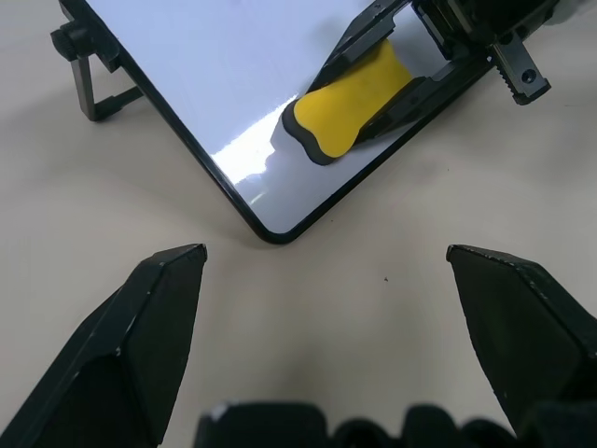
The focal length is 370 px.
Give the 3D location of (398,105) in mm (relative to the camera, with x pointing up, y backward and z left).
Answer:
(56, -173, -47)

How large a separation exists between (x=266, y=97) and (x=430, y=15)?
0.086m

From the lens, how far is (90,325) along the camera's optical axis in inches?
2.46

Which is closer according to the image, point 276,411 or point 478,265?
point 276,411

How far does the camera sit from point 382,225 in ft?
0.564

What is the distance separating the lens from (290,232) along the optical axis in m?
0.167

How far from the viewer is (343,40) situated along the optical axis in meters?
0.169

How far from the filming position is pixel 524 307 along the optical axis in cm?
7.1

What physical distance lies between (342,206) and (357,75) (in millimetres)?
63

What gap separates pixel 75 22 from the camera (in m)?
0.149

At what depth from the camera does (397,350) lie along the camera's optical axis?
13.3cm

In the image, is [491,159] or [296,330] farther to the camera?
[491,159]

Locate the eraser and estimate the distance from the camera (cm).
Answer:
(351, 102), 17.4 cm

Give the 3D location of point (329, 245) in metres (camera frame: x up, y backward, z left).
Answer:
(-0.009, -0.168, -0.014)

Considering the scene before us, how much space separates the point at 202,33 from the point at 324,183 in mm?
90

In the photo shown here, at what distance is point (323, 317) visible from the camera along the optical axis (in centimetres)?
14.6

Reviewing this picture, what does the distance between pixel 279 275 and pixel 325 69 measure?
0.097 metres

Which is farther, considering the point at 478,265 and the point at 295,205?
the point at 295,205
